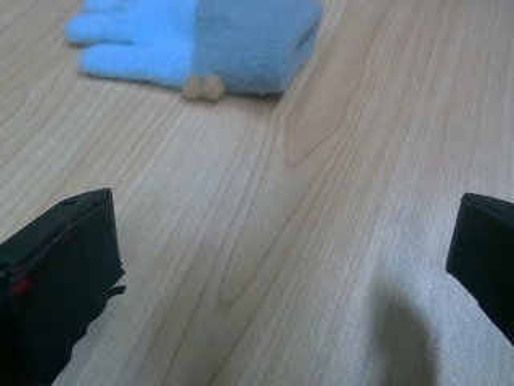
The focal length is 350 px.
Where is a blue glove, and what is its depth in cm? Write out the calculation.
Position in the image: (204, 47)
Endpoints: (85, 49), (310, 49)
Span in the image = 310 - 85 = 225 px
Physical span ≈ 11.0 cm
Depth = focal length × physical span / span in the image = 350 × 11.0 / 225 = 17.1 cm
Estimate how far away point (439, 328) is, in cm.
10.3
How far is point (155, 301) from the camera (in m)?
0.111
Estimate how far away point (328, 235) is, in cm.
12.1
